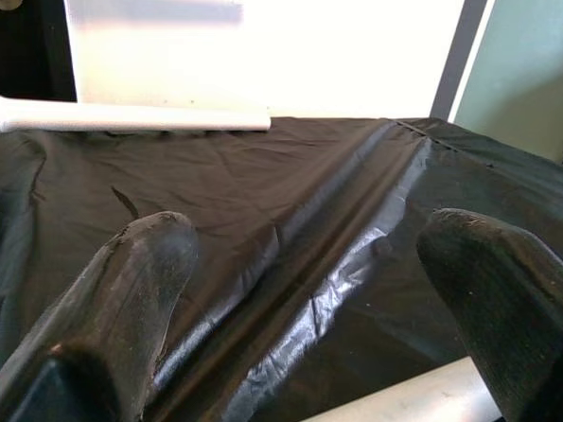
Question: Seen from the camera, which is farther off, the spot at pixel (371, 57) or the spot at pixel (111, 308)?
Answer: The spot at pixel (371, 57).

Question: Checking: how far is the spot at pixel (316, 378) from my camera right now?
Answer: About 196 millimetres.

Question: What's the z-distance of the spot at pixel (443, 244) from the camera?
Answer: About 91 millimetres.

